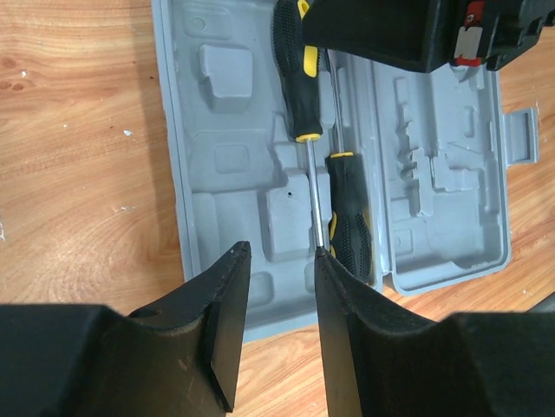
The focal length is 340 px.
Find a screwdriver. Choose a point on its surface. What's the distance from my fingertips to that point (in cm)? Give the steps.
Where the fingertips would meet: pixel (281, 253), depth ≈ 14.9 cm
Screwdriver: pixel (349, 230), depth ≈ 20.3 cm
Forward = object depth - fingertip depth = 20.3 - 14.9 = 5.4 cm
Right of the fingertips ≈ 4.1 cm
Down from the fingertips ≈ -0.7 cm
Distance = √(forward² + right² + down²) = √(5.4² + 4.1² + (-0.7)²) = 6.8 cm
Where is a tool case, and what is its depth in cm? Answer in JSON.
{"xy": [434, 138], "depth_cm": 24.3}
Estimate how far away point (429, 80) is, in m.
0.241
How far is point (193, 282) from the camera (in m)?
0.099
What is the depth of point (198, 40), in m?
0.187
